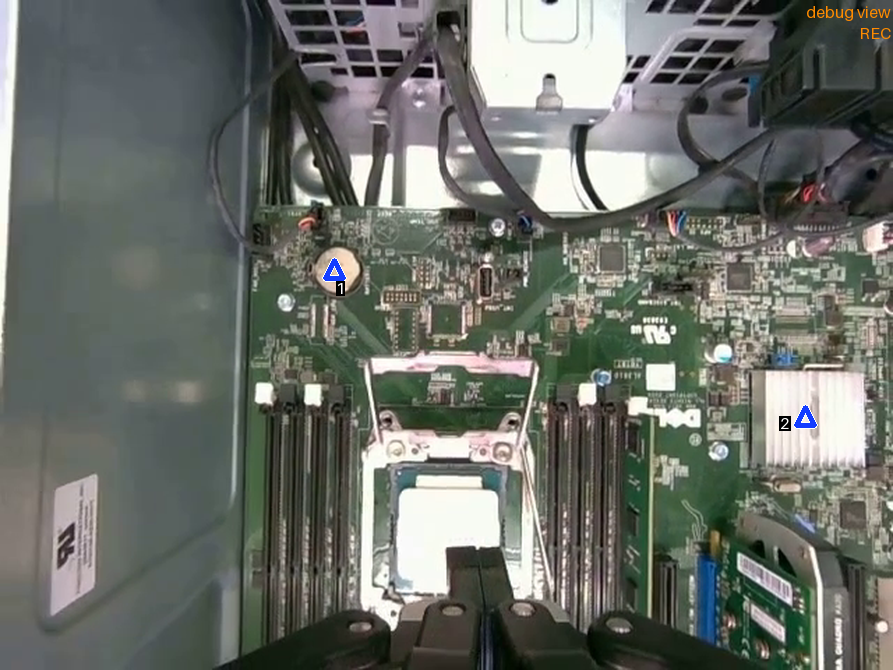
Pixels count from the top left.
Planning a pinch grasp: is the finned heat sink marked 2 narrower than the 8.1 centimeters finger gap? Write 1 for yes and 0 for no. 1
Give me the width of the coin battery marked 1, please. about 2.2 centimeters
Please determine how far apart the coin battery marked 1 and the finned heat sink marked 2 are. about 21.5 centimeters
